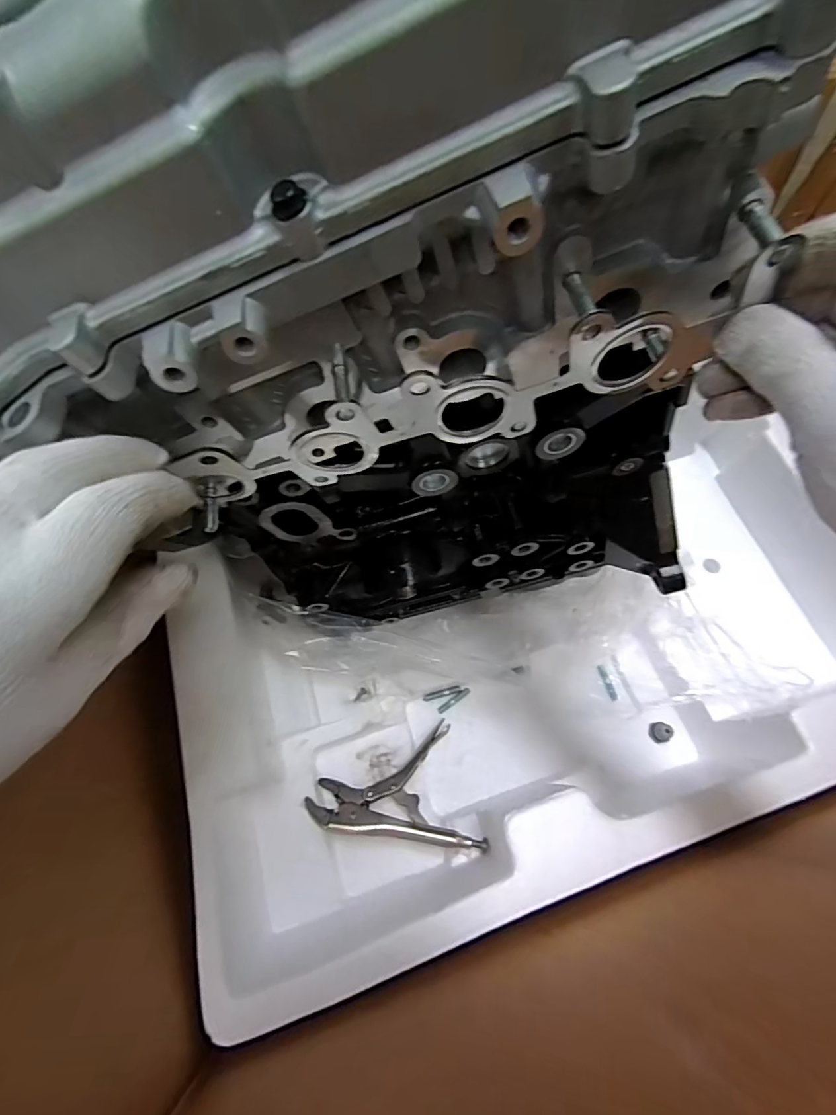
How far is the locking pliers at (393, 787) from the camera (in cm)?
50.0
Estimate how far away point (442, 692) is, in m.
0.580
